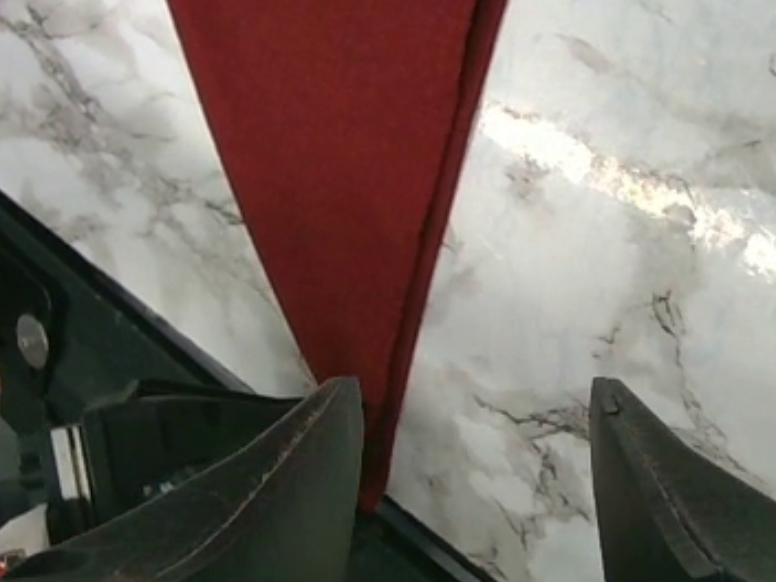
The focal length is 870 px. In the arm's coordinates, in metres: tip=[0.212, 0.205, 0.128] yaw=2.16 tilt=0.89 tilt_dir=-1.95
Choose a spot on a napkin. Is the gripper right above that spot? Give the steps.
Napkin: at (325, 18)
Going straight down, the gripper lands at: (721, 292)
Gap right in the picture ~ -0.145 m
Gap up in the picture ~ 0.084 m
Picture right, in the arm's axes = (cos(yaw), sin(yaw)) = (cos(2.16), sin(2.16)) = (-0.556, 0.831)
Picture up, in the arm's axes = (-sin(yaw), cos(yaw)) = (-0.831, -0.556)
Move = gap right * picture right + gap up * picture up = -0.145 * (-0.556, 0.831) + 0.084 * (-0.831, -0.556) = (0.011, -0.167) m
Goal = tip + move = (0.212, 0.205) + (0.011, -0.167) = (0.223, 0.038) m
Length of the move = sqrt(0.011**2 + (-0.167)**2) = 0.167 m
Lined up (within 0.02 m)? 0.167 >= 0.02, so no
